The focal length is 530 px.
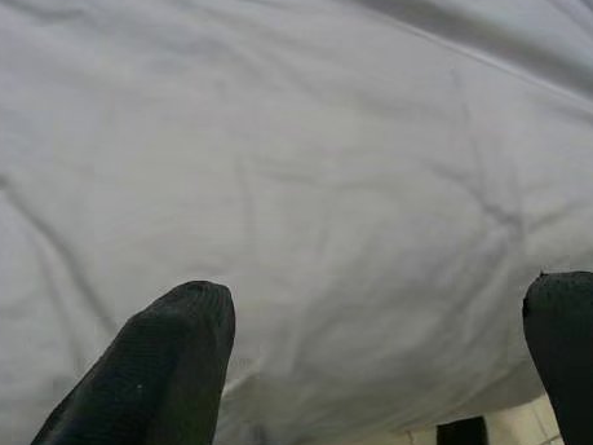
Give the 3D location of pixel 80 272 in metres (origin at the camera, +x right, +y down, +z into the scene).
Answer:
(-0.077, 0.018, 0.196)

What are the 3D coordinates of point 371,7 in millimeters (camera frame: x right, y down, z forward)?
(34, -97, 239)

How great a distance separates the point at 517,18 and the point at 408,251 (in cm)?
13.5

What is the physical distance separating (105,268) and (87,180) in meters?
0.03

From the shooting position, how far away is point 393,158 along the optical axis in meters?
0.23

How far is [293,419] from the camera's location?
0.787 ft

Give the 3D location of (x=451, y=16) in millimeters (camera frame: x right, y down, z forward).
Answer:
(74, -98, 249)

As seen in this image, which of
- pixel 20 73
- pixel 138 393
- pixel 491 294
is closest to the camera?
pixel 138 393

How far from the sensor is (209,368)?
86 millimetres

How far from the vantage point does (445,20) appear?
25.0cm

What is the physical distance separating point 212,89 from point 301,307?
0.317 ft

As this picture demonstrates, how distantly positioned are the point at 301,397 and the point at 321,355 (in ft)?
0.07

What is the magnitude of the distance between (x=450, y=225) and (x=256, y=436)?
131 millimetres

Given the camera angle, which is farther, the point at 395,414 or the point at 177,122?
the point at 395,414

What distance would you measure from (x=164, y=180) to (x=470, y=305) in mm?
152

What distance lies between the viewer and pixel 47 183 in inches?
7.83

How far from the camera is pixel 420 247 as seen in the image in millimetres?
236

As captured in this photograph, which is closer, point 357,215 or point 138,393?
point 138,393

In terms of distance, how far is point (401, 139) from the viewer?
0.23m

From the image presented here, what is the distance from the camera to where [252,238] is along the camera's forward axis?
0.21 m

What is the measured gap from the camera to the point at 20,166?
0.20 metres

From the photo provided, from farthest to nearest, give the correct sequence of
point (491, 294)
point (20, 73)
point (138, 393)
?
point (491, 294)
point (20, 73)
point (138, 393)
